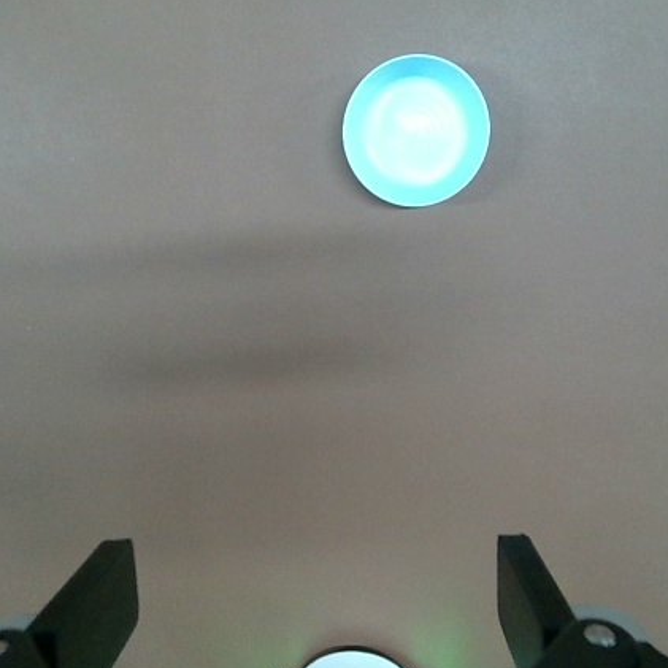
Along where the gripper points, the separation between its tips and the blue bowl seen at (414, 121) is 39.5 cm.
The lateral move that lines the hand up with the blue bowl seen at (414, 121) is 6.4 cm to the right.
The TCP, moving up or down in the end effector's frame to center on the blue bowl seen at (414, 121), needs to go 19.1 cm up.
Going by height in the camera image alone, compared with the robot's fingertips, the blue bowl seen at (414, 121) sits higher.
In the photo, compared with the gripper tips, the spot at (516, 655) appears lower.
